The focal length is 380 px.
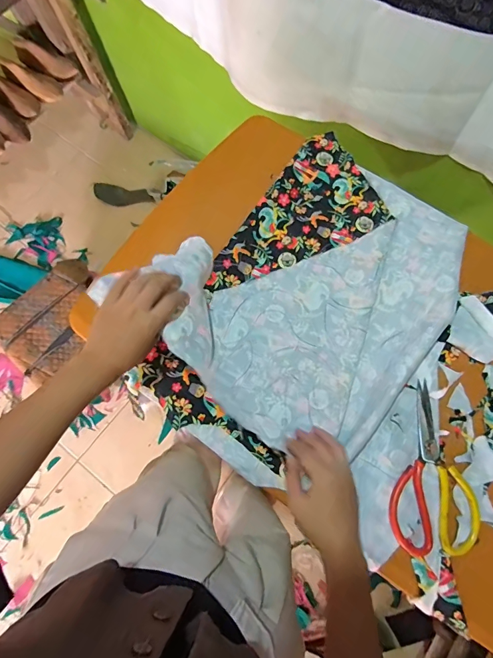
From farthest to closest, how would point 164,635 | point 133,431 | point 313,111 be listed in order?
point 133,431, point 313,111, point 164,635

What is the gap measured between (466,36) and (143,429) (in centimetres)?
118.3

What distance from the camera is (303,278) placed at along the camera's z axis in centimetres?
56.3

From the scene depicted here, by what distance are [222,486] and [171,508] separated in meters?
0.619

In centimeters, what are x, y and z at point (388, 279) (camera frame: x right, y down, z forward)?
(21.3, -7.4, 54.9)

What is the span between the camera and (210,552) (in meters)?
0.471

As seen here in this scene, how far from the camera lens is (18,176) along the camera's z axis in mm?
1397

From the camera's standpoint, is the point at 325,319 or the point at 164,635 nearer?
the point at 164,635

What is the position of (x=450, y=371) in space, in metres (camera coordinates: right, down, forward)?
(0.286, 0.059, 0.512)

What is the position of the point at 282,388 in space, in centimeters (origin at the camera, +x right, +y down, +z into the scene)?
(5.1, 8.2, 52.4)

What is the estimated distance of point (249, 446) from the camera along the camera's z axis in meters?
0.500

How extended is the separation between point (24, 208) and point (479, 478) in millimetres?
1560

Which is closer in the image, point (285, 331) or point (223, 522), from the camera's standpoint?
point (285, 331)

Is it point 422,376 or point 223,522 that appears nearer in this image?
point 422,376

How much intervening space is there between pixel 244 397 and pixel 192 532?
0.183m

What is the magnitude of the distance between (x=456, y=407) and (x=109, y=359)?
0.453 m

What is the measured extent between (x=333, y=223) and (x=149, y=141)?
1.085m

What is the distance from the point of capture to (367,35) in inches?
21.98

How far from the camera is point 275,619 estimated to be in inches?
17.56

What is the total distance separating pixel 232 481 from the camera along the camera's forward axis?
110.8cm

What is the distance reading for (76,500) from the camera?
3.875 feet

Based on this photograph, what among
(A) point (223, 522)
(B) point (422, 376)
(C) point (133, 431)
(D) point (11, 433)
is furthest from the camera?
(C) point (133, 431)

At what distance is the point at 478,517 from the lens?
0.460 metres
